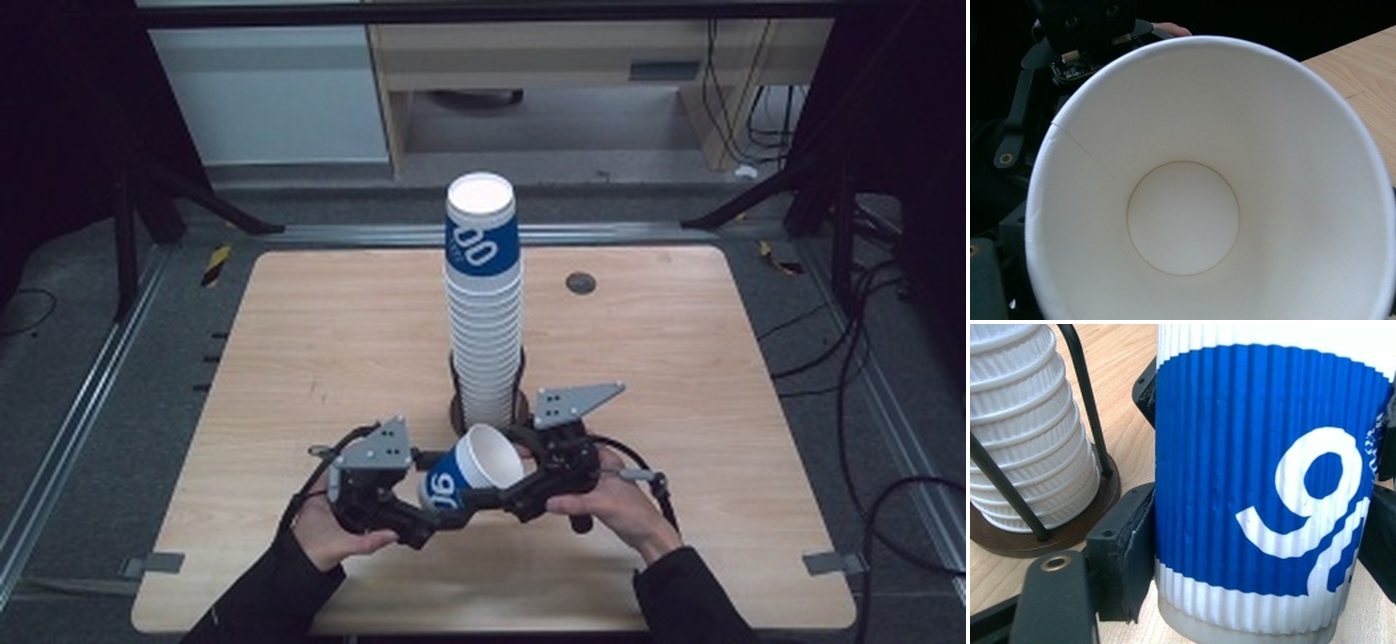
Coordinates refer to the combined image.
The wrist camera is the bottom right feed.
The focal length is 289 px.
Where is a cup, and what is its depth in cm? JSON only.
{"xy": [1263, 490], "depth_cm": 6.0}
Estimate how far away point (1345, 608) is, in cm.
19.1
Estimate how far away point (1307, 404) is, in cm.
5.6
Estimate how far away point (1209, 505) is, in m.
0.064
